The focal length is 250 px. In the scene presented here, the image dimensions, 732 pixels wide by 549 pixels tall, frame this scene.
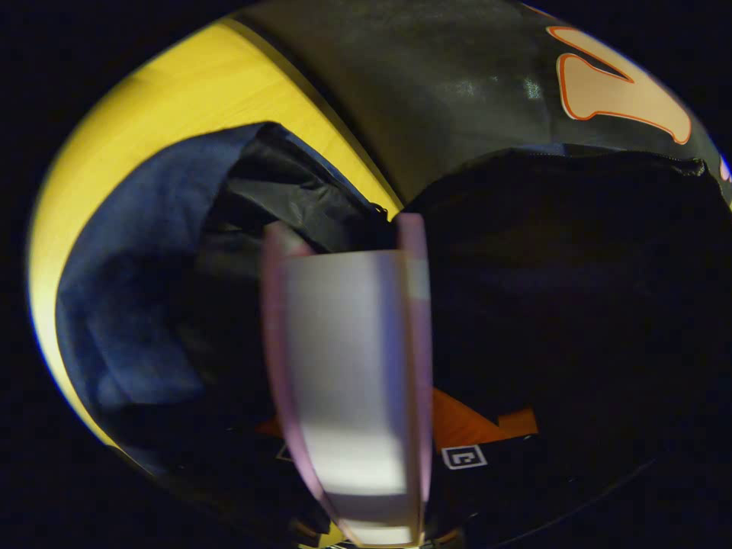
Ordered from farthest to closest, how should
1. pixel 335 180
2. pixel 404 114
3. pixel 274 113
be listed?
pixel 404 114 → pixel 274 113 → pixel 335 180

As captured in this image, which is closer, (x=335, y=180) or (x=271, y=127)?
(x=271, y=127)

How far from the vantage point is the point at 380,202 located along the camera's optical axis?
0.421m

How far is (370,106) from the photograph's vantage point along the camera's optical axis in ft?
0.863

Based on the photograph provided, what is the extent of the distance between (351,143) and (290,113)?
0.433ft

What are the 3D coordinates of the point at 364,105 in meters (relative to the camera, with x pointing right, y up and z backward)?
(-0.010, 0.267, -0.264)

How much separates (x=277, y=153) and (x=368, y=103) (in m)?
0.250

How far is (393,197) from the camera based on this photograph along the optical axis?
18.39 inches

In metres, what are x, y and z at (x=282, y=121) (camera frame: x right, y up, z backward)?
(-0.102, 0.200, -0.219)

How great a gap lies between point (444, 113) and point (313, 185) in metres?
0.249

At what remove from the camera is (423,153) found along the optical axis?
33.0cm

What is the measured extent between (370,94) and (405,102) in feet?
0.156

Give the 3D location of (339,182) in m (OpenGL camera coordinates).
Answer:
(-0.018, 0.067, -0.147)

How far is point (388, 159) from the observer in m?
0.368

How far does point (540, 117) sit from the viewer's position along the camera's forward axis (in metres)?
0.195

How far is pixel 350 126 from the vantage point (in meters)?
0.322

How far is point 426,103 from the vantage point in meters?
0.237

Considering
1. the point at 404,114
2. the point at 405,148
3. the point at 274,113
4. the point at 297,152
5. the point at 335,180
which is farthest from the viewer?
the point at 405,148

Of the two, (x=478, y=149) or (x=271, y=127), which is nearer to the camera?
(x=271, y=127)

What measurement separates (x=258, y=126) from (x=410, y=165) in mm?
340

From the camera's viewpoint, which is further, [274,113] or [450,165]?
[450,165]

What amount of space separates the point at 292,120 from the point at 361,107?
0.104m

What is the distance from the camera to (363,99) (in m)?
0.253
